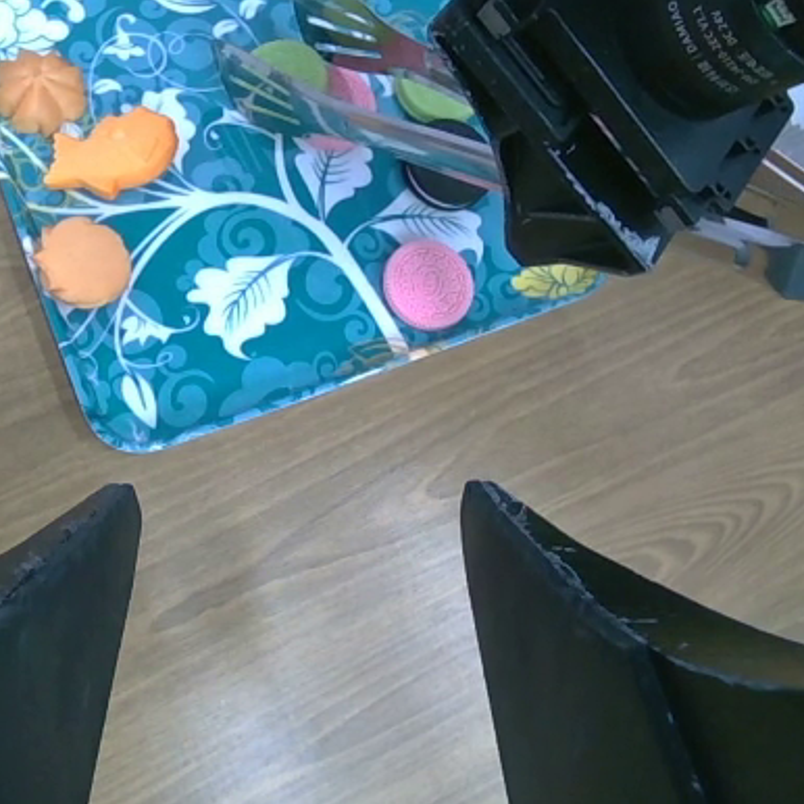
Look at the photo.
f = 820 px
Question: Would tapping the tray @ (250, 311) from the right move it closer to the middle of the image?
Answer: no

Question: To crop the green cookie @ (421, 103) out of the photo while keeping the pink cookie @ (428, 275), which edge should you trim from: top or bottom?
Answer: top

